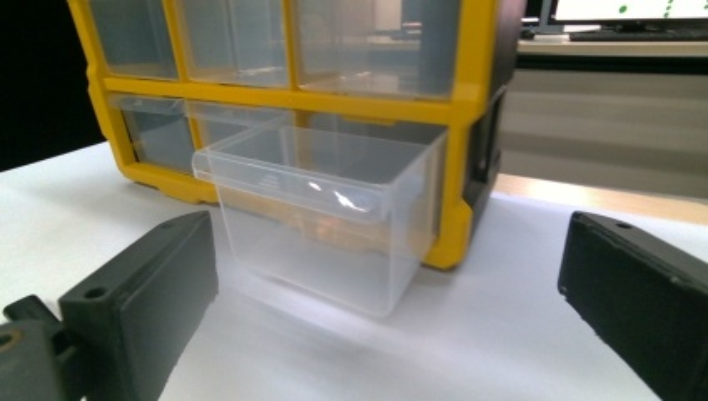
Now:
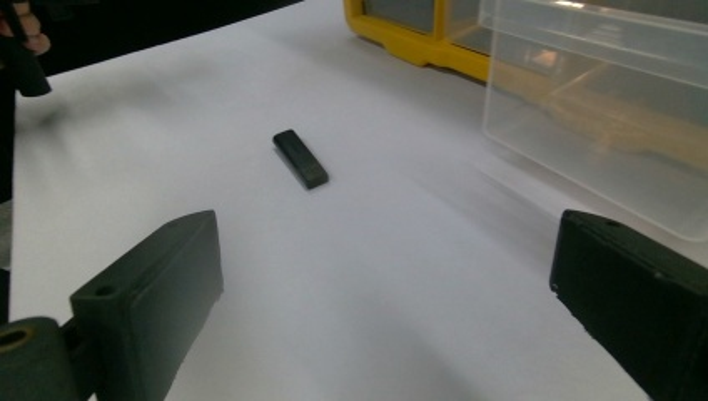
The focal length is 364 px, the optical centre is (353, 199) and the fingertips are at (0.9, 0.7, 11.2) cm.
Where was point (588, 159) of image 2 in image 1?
[322, 265]
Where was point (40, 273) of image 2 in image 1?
out of view
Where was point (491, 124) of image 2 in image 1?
[241, 251]
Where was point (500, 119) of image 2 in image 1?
[249, 245]
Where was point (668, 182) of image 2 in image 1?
[377, 272]
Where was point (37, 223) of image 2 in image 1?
out of view
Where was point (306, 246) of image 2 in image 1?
out of view
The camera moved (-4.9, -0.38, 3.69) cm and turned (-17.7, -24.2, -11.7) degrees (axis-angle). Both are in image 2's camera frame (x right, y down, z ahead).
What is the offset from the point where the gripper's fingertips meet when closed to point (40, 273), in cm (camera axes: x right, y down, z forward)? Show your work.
Same point in image 1: out of view, so can't triangulate
Depth ≈ 20.7 cm
Right of the camera ≈ -18.0 cm
Down from the camera ≈ 4.2 cm
Offset = (right, down, depth) - fingertips = (-18.0, 4.2, 20.7) - (0.9, 0.7, 11.2) = (-18.9, 3.5, 9.5) cm
Between the fingers? no
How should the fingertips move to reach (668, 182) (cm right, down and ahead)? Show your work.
Same point in image 1: (377, 272)
Lens distortion: small
Without the rotation = (377, 272) rotated by (17.7, 24.2, 11.7) degrees = (539, 180)
Disparity in x = 539 - 668 = -129 px
Pixels from centre = 539 - 353 = 186 px
Depth = (focal length × move right - pixels from centre × move ahead) / disparity = (364 × (-4.9) - 186 × 3.69) / (-129) = (-1783.6 - 686.34) / (-129) = -2469.94 / (-129) = 19.1 cm
Right of the camera ≈ 16.7 cm
Down from the camera ≈ -0.9 cm
Offset = (right, down, depth) - fingertips = (16.7, -0.9, 19.1) - (0.9, 0.7, 11.2) = (15.8, -1.6, 7.9) cm
Between the fingers? no
